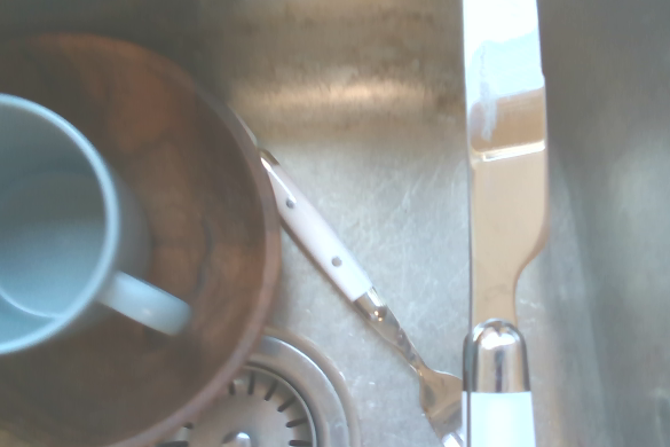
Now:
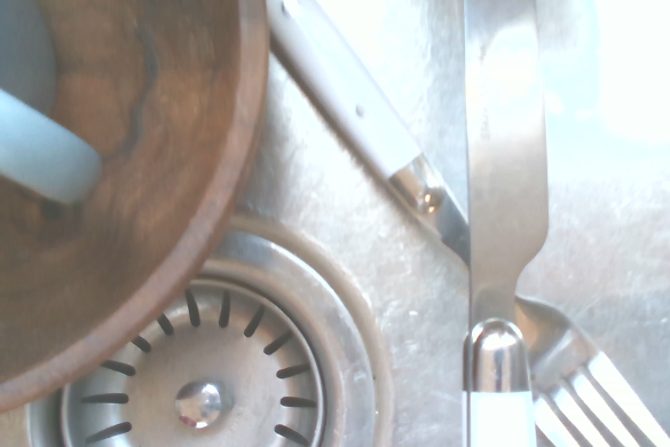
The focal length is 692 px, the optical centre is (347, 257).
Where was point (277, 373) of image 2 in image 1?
[286, 424]
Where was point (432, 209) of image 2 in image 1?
[380, 319]
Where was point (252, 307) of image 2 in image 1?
[269, 381]
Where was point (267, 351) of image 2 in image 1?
[279, 409]
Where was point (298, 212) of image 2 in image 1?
[298, 322]
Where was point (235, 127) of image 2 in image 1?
[264, 288]
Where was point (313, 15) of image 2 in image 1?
[304, 207]
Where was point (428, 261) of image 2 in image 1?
[380, 350]
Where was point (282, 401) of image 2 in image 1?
[290, 443]
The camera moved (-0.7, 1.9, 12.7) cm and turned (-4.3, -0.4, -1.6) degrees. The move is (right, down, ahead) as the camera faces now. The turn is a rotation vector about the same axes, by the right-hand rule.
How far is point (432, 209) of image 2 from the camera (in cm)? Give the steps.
Same point in image 1: (380, 319)
Lens distortion: small
Corrected for the turn = (380, 319) rotated by (4.3, 0.4, 1.6) degrees = (384, 268)
Parallax in y = 268 - 209 = 59 px
Pixels from centre = 268 - 257 = 11 px
Depth = (focal length * move down - pixels from centre * move ahead) / parallax = (692 * 1.9 - 11 * 12.7) / 59 = (1314.8 - 139.7) / 59 = 1175.1 / 59 = 19.9 cm
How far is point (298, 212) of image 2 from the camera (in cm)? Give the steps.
Same point in image 1: (298, 322)
Lens distortion: small
Corrected for the turn = (298, 322) rotated by (4.3, 0.4, 1.6) degrees = (302, 269)
Parallax in y = 269 - 212 = 57 px
Pixels from centre = 269 - 257 = 12 px
Depth = (focal length * move down - pixels from centre * move ahead) / parallax = (692 * 1.9 - 12 * 12.7) / 57 = (1314.8 - 152.4) / 57 = 1162.4 / 57 = 20.4 cm
